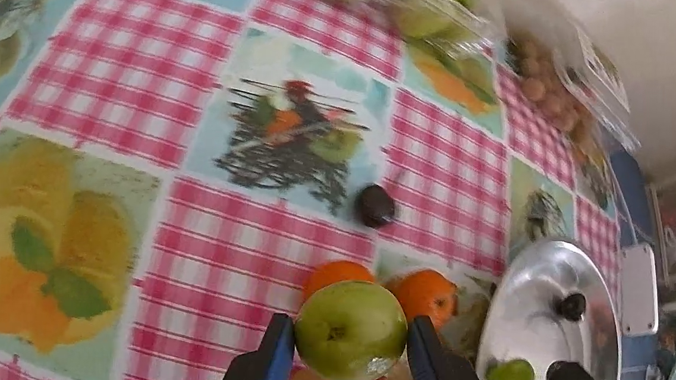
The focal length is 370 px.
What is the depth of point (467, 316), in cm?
24.9
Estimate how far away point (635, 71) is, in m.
0.384
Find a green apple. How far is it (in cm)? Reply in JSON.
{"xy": [351, 324], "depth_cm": 10.9}
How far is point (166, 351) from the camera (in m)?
0.160
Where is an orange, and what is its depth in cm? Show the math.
Location: (424, 292)
Opposite edges: (413, 273), (444, 323)
Size in the image = √((444 - 413)² + (323 - 273)²) = 59 px
Physical size ≈ 3.5 cm
Depth = focal length × physical size / size in the image = 370 × 3.5 / 59 = 21.9 cm
